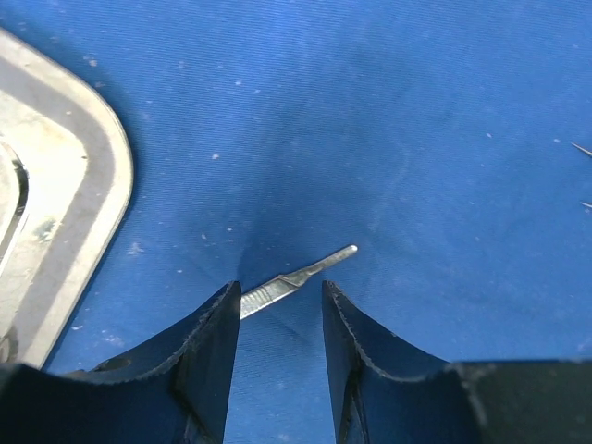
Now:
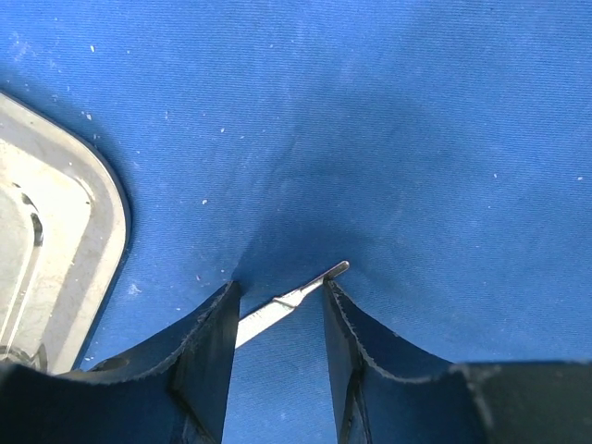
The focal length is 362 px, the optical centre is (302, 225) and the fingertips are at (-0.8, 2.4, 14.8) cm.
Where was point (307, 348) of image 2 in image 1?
[309, 314]
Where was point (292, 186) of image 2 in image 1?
[303, 143]
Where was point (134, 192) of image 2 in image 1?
[141, 145]
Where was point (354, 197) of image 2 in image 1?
[362, 155]
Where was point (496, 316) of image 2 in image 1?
[488, 271]
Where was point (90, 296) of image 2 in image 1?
[81, 259]
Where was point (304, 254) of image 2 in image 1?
[311, 213]
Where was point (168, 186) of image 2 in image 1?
[179, 139]
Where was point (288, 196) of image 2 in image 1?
[298, 153]
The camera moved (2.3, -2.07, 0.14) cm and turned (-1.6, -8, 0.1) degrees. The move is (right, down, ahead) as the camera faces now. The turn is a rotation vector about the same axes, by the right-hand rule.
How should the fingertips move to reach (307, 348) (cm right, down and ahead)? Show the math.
In image 1: (309, 314)
Lens distortion: small
Without the rotation = (309, 314) rotated by (1.6, 8, -0.1) degrees = (360, 304)
Disparity in x = 360 - 307 = 53 px
Pixels from centre = 360 - 302 = 58 px
Depth = (focal length × move right - pixels from centre × move ahead) / disparity = (362 × 2.3 - 58 × 0.14) / 53 = (832.6 - 8.12) / 53 = 824.48 / 53 = 15.6 cm
Right of the camera = (x - centre x) × depth / focal length = (307 - 302) × 15.6 / 362 = 0.2 cm
Down from the camera = (y - centre y) × depth / focal length = (348 - 225) × 15.6 / 362 = 5.3 cm
Offset = (right, down, depth) - fingertips = (0.2, 5.3, 15.6) - (-0.8, 2.4, 14.8) = (1.0, 2.9, 0.8) cm
Between the fingers? no
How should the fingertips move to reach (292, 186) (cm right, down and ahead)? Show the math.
In image 1: (303, 143)
Lens distortion: small
Without the rotation = (303, 143) rotated by (1.6, 8, -0.1) degrees = (354, 131)
Disparity in x = 354 - 292 = 62 px
Pixels from centre = 354 - 302 = 52 px
Depth = (focal length × move right - pixels from centre × move ahead) / disparity = (362 × 2.3 - 52 × 0.14) / 62 = (832.6 - 7.28) / 62 = 825.32 / 62 = 13.3 cm
Right of the camera = (x - centre x) × depth / focal length = (292 - 302) × 13.3 / 362 = -0.4 cm
Down from the camera = (y - centre y) × depth / focal length = (186 - 225) × 13.3 / 362 = -1.4 cm
Offset = (right, down, depth) - fingertips = (-0.4, -1.4, 13.3) - (-0.8, 2.4, 14.8) = (0.4, -3.8, -1.5) cm
Between the fingers? no
